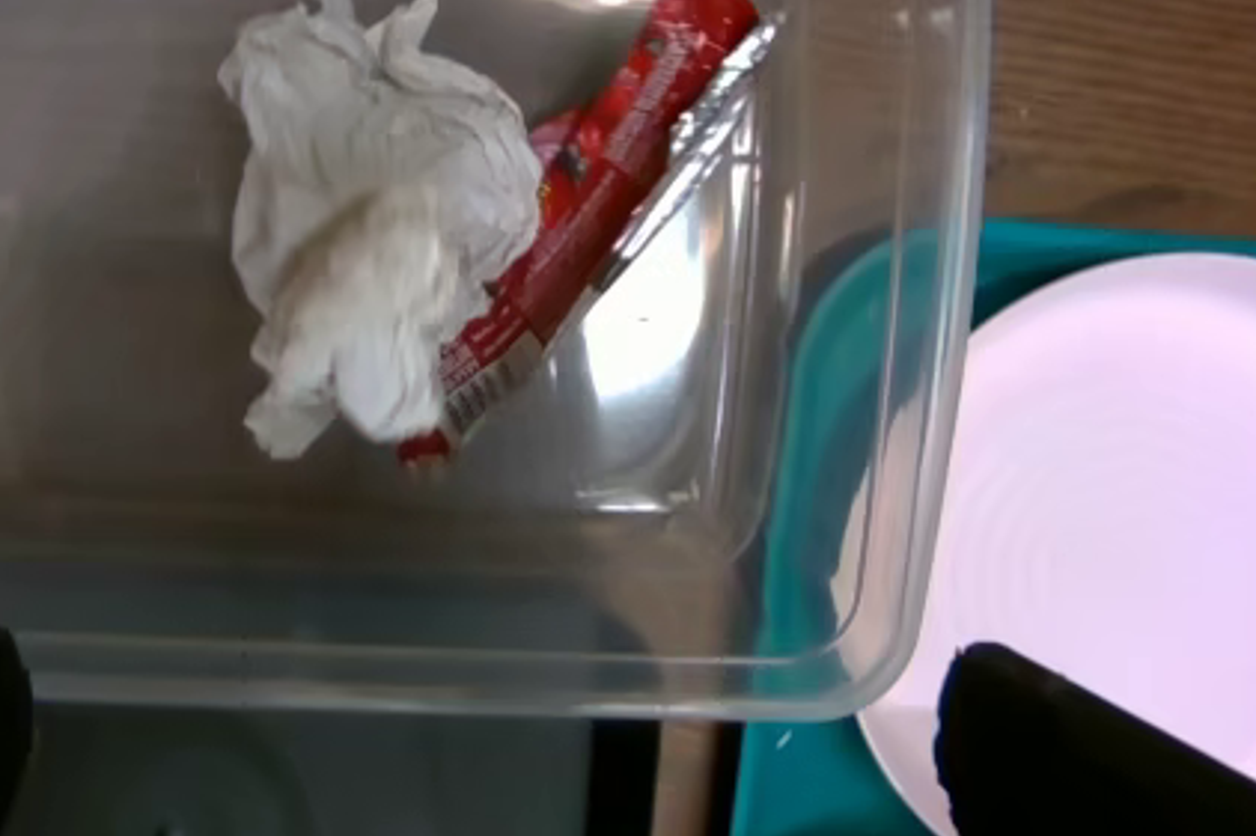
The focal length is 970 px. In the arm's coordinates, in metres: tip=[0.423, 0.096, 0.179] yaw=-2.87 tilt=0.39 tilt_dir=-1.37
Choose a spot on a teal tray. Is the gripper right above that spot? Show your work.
Teal tray: at (819, 813)
Spot straight below the gripper: (467, 430)
Error right in the picture ≈ 0.108 m
Error up in the picture ≈ -0.120 m
Picture right, in the arm's axes = (cos(yaw), sin(yaw)) = (cos(-2.87), sin(-2.87)) = (-0.963, -0.268)
Picture up, in the arm's axes = (-sin(yaw), cos(yaw)) = (0.268, -0.963)
Move = error right · picture right + error up · picture up = 0.108 · (-0.963, -0.268) + (-0.120) · (0.268, -0.963) = (-0.136, 0.087) m
Goal = tip + move = (0.423, 0.096) + (-0.136, 0.087) = (0.287, 0.183) m
Distance to move = √((-0.136)² + 0.087²) = 0.161 m
Lined up (within 0.02 m)? 0.161 ≥ 0.02, so no
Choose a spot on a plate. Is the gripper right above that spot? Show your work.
Plate: at (1189, 539)
Spot straight below the gripper: (467, 430)
Error right in the picture ≈ 0.212 m
Error up in the picture ≈ -0.035 m
Picture right, in the arm's axes = (cos(yaw), sin(yaw)) = (cos(-2.87), sin(-2.87)) = (-0.963, -0.268)
Picture up, in the arm's axes = (-sin(yaw), cos(yaw)) = (0.268, -0.963)
Move = error right · picture right + error up · picture up = 0.212 · (-0.963, -0.268) + (-0.035) · (0.268, -0.963) = (-0.214, -0.023) m
Goal = tip + move = (0.423, 0.096) + (-0.214, -0.023) = (0.209, 0.073) m
Distance to move = √((-0.214)² + (-0.023)²) = 0.215 m
Lined up (within 0.02 m)? 0.215 ≥ 0.02, so no
